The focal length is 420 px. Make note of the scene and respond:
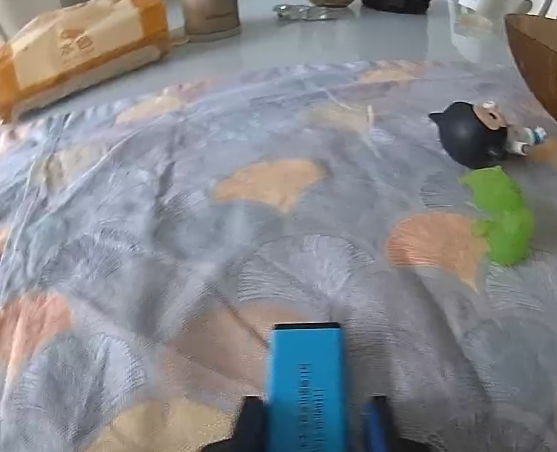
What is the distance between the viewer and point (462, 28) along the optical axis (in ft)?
1.711

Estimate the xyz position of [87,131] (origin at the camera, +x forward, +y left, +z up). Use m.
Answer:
(0.289, 0.144, 0.077)

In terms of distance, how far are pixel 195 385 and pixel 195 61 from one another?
0.350 m

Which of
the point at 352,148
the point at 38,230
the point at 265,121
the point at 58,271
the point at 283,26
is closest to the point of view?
the point at 58,271

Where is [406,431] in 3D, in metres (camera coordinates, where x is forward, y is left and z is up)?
(0.112, -0.039, -0.062)

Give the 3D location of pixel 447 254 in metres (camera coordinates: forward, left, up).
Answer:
(0.171, -0.073, -0.011)

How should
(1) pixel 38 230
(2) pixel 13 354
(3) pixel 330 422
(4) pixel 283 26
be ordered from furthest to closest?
(4) pixel 283 26 > (1) pixel 38 230 > (2) pixel 13 354 > (3) pixel 330 422

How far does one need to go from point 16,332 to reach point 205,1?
0.427 m

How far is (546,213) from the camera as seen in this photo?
191 millimetres

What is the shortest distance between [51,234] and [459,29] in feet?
1.872

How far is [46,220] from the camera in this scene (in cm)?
20.8

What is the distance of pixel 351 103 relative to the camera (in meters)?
0.288

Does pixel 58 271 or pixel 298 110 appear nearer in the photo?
pixel 58 271

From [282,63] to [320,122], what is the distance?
0.436 ft

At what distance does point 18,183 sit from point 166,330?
0.601 ft

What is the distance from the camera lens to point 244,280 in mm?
165

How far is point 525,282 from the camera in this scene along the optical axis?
15.6 centimetres

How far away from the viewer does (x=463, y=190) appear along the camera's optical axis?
20.6 cm

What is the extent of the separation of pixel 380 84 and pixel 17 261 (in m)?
0.283

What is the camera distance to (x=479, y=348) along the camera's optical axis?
133 mm

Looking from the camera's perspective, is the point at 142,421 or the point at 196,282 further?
the point at 196,282

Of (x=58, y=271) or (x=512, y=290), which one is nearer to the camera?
(x=512, y=290)

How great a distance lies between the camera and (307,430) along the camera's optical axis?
0.105 meters
